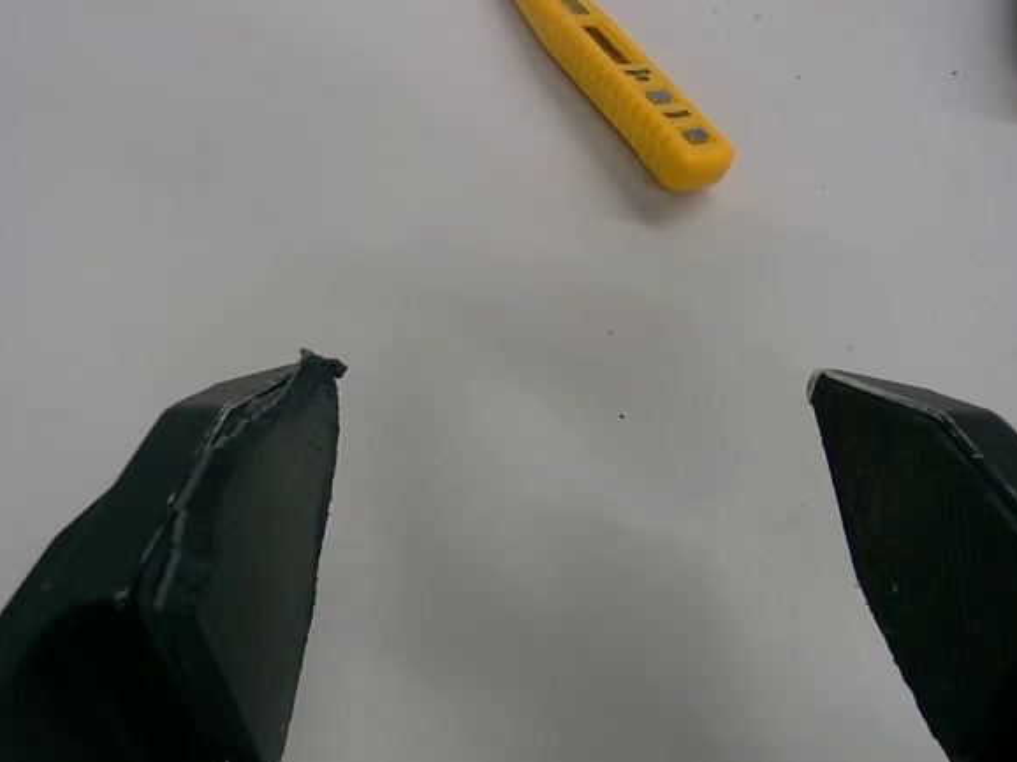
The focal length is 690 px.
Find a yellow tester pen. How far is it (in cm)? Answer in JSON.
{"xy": [627, 85], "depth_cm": 17.2}
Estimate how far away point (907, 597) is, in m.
0.08
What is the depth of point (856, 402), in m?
0.09
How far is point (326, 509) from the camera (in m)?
0.09
